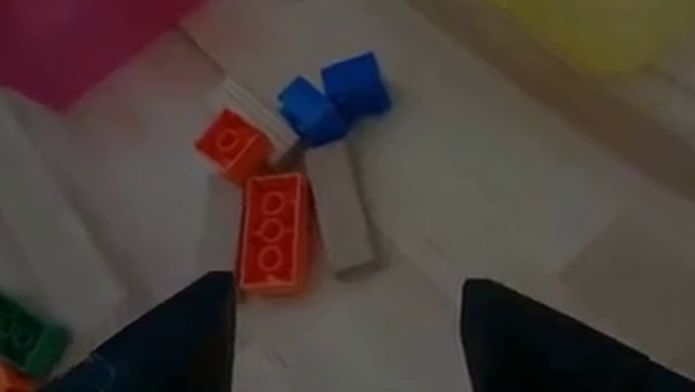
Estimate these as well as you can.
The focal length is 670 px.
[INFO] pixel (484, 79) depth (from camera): 38.7 cm
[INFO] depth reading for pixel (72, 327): 40.1 cm
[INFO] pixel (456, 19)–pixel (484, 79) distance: 4.7 cm
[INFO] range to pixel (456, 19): 40.7 cm
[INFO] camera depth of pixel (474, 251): 35.1 cm
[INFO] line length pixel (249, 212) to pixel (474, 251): 12.4 cm
